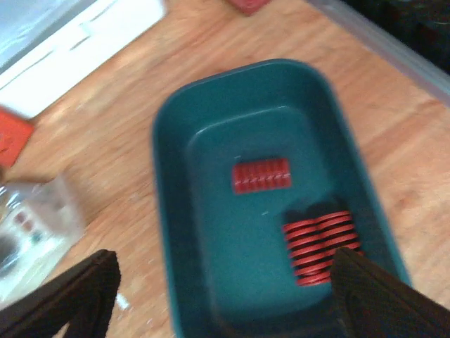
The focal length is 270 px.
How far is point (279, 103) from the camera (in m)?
0.290
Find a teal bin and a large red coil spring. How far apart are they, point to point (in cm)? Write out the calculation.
Teal bin: pixel (274, 108), depth ≈ 29.6 cm
Large red coil spring: pixel (313, 239), depth ≈ 22.4 cm
Gap across the image ≈ 12.4 cm
Depth gap = 29.6 - 22.4 = 7.2 cm
Distance = sqrt(gap across the image^2 + depth gap^2) = sqrt(12.4^2 + 7.2^2) = 14.3 cm
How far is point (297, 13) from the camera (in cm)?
33.9
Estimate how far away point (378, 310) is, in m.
0.067
